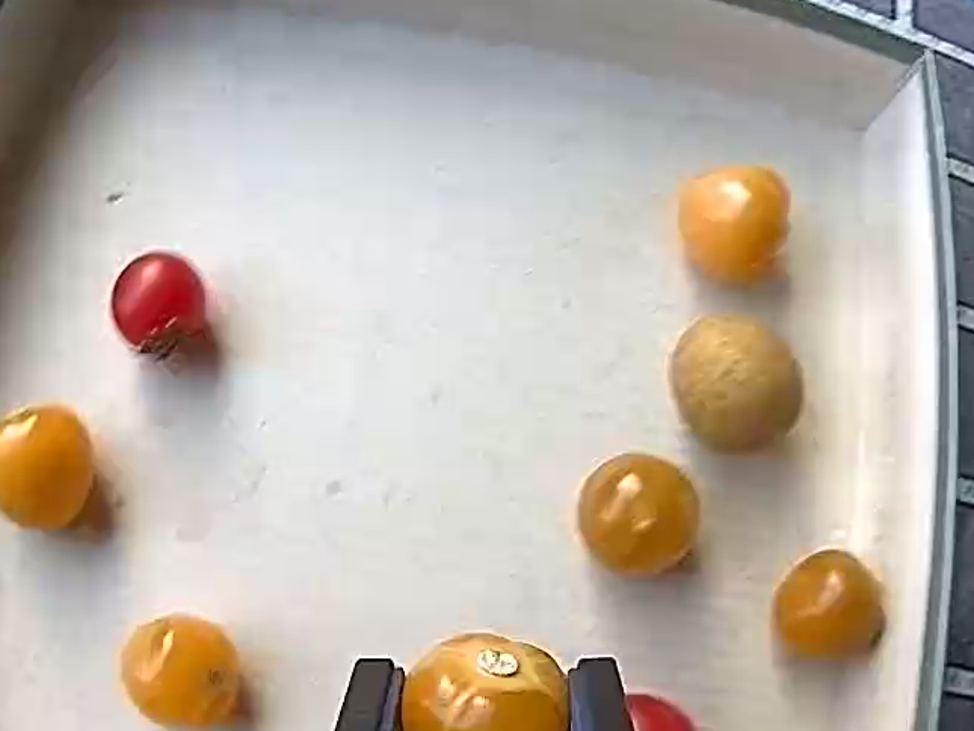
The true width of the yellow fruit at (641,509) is 23 millimeters.
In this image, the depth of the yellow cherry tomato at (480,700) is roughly 114 millimeters.
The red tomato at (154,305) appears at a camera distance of 171 millimeters.
